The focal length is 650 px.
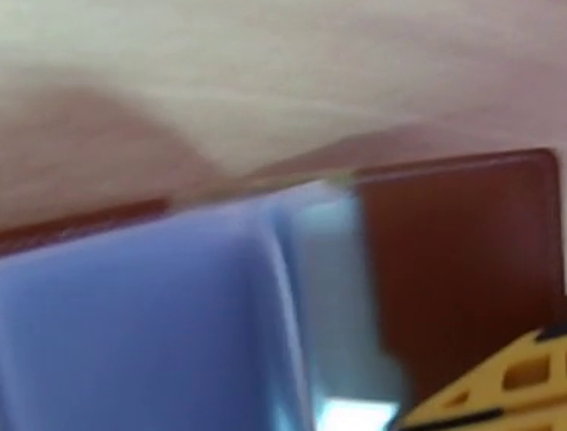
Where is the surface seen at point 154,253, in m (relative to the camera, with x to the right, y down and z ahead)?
(-0.025, 0.007, 0.122)

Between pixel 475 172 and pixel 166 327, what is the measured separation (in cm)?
9.5

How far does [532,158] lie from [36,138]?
0.14m

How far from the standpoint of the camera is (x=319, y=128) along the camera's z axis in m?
0.15

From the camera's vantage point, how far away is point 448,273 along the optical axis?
0.538 feet

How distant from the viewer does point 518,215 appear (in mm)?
181

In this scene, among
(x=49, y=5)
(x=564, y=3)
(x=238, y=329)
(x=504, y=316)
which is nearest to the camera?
(x=49, y=5)

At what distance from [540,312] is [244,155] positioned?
109 mm

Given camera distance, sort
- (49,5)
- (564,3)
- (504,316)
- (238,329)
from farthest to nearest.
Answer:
1. (564,3)
2. (504,316)
3. (238,329)
4. (49,5)

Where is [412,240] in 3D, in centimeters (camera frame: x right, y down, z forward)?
(3.2, 0.6, 15.8)

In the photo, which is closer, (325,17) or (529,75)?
(325,17)

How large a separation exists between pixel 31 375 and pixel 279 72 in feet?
0.27

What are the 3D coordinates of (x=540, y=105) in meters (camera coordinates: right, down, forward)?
(0.082, -0.037, 0.195)

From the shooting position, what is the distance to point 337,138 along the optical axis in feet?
0.49

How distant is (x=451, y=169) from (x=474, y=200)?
1.1 centimetres

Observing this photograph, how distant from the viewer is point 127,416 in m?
0.12

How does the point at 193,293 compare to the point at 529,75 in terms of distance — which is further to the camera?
the point at 529,75

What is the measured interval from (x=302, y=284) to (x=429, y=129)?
0.187ft

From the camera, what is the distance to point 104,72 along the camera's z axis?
0.12 metres

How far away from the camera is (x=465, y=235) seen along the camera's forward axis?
0.17 m

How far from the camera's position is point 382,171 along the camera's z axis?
157 millimetres

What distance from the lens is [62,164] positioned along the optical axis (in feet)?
0.38

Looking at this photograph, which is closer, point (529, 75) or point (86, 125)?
point (86, 125)
